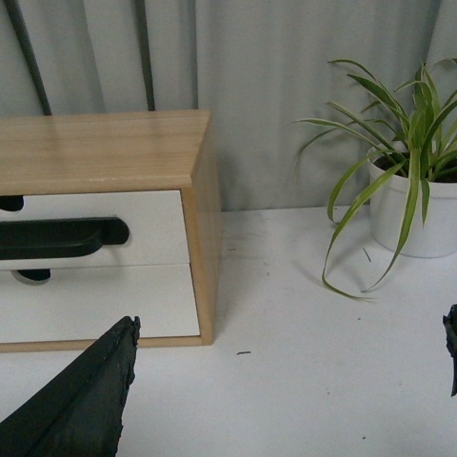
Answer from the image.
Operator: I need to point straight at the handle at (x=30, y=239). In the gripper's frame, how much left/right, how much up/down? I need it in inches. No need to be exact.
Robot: Left 8 inches, then down 4 inches
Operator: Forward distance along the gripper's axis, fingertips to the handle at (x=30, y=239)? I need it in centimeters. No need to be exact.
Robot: Approx. 21 centimeters
